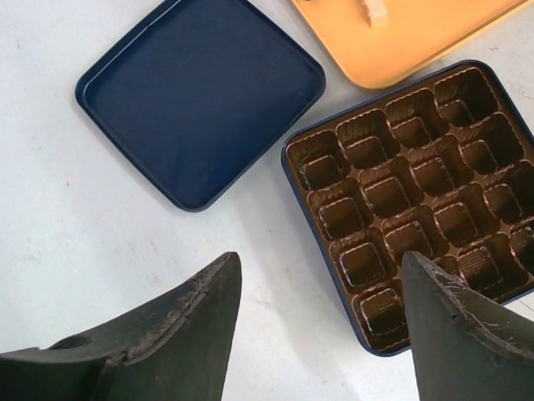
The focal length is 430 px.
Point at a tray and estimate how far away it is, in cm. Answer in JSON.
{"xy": [204, 59], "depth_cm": 41.9}
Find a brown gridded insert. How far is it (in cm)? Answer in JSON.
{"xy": [421, 177], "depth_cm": 36.9}
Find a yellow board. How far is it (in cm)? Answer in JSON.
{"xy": [436, 17], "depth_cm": 41.2}
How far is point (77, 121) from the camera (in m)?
0.42
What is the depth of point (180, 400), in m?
0.09
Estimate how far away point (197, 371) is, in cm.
9.9
